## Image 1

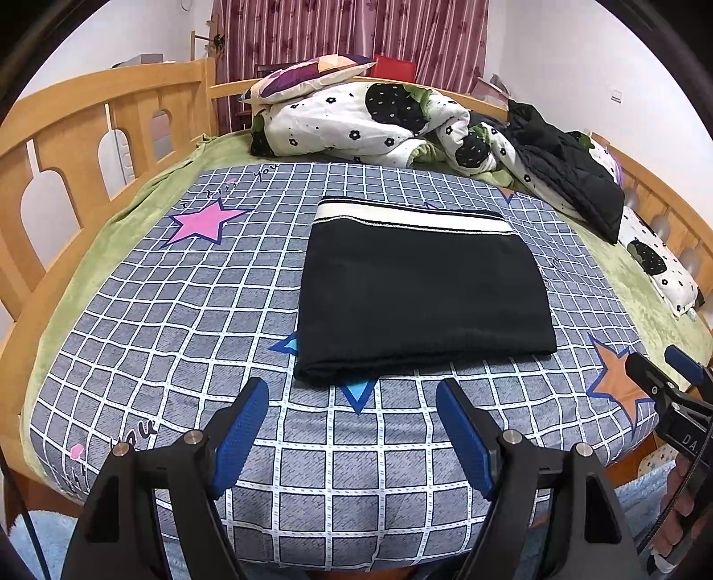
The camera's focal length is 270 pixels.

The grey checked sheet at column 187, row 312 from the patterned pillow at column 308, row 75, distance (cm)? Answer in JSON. {"result_cm": 68.9}
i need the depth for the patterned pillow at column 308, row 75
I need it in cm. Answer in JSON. {"result_cm": 53.7}
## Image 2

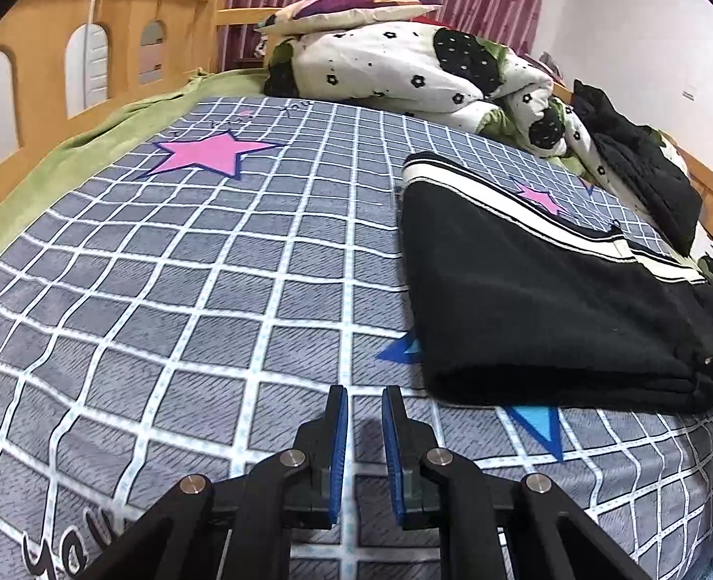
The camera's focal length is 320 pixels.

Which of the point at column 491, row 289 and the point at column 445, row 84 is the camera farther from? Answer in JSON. {"result": "point at column 445, row 84"}
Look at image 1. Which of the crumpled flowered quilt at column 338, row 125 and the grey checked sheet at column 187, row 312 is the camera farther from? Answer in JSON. {"result": "crumpled flowered quilt"}
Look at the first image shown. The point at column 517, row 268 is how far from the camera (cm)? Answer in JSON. {"result_cm": 33.1}
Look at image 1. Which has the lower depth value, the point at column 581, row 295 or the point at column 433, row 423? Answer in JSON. {"result": "point at column 433, row 423"}
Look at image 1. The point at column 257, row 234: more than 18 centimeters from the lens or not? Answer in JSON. {"result": true}
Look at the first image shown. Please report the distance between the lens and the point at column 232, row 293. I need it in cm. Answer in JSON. {"result_cm": 32.6}
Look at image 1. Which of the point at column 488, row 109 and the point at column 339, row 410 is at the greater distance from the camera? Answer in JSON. {"result": "point at column 488, row 109"}
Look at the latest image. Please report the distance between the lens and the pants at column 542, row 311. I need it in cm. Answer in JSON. {"result_cm": 16.2}
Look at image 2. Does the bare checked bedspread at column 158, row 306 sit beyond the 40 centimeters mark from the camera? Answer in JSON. {"result": false}
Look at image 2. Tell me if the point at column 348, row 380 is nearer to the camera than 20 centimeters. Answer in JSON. {"result": true}
